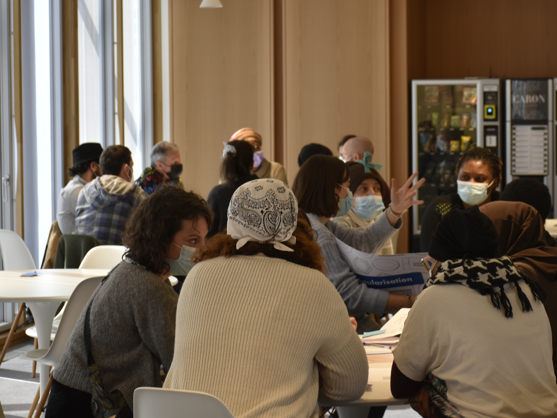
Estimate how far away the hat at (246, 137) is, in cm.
985.0
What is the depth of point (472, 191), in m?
6.607
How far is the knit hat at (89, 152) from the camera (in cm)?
985.0
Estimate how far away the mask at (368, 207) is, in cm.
665.0
